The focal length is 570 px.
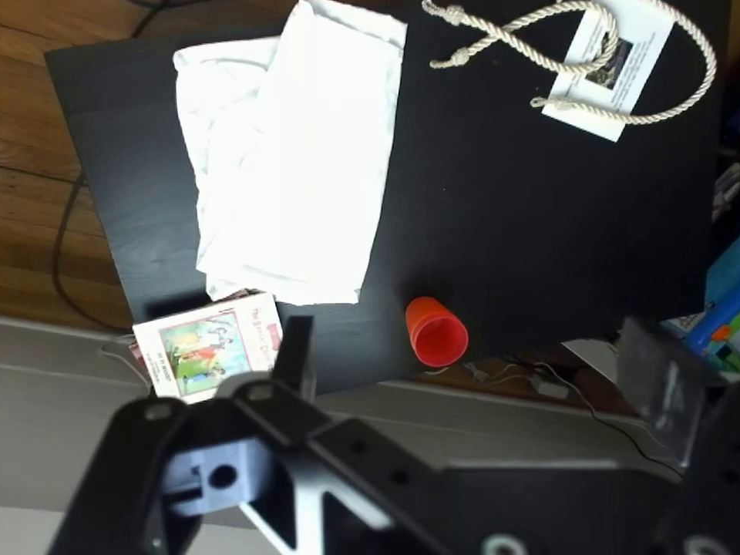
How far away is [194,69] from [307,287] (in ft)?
1.051

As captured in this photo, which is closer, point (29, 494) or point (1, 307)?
point (29, 494)

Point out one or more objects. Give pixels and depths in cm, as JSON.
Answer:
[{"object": "red cup", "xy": [434, 331], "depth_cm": 85.8}, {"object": "white printed card", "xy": [645, 39], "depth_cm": 78.3}]

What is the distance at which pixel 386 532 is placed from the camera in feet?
0.255

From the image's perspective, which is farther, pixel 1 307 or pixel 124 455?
pixel 1 307

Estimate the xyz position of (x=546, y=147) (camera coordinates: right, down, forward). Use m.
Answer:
(0.253, -0.186, 0.816)

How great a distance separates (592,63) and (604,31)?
0.140ft

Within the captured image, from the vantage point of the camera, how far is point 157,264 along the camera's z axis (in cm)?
78.8

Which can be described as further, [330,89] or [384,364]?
[384,364]

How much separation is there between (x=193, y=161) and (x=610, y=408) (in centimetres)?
128.1

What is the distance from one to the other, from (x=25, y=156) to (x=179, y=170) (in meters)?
0.622

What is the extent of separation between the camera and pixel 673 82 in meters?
0.812

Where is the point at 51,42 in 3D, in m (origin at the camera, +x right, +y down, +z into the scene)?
(-0.619, -0.456, 1.087)

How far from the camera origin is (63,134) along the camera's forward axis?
1.151 metres

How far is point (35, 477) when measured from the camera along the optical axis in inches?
33.52

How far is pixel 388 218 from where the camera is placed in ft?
2.674

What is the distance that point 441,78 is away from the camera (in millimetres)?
756

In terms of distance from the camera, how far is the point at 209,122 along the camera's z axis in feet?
2.365
